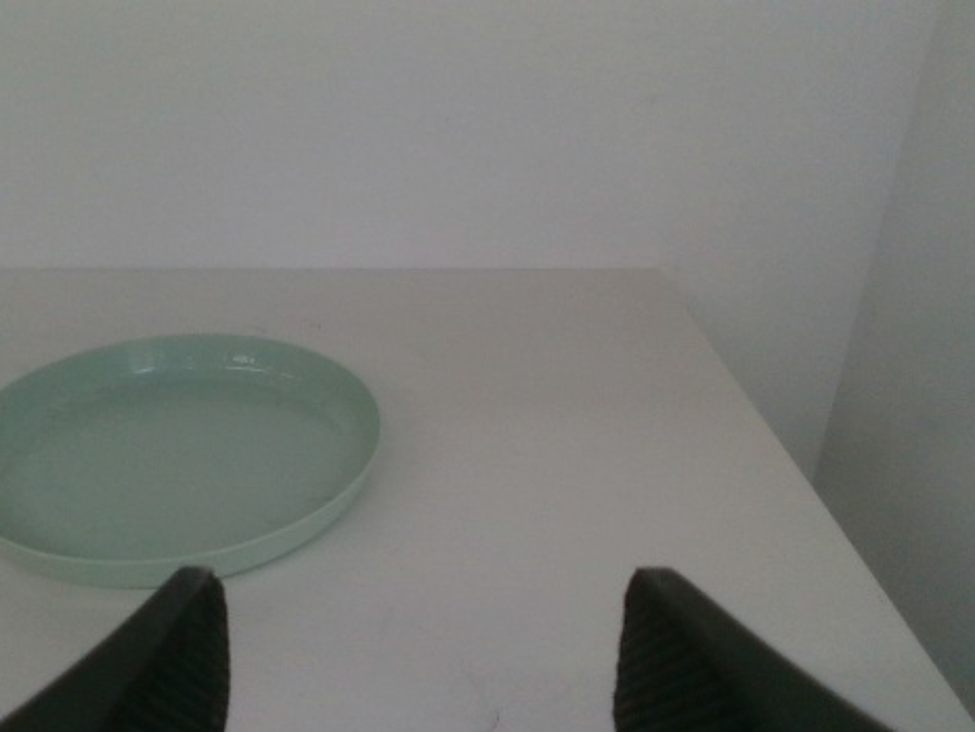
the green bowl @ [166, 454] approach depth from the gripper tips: 30cm
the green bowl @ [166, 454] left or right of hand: left
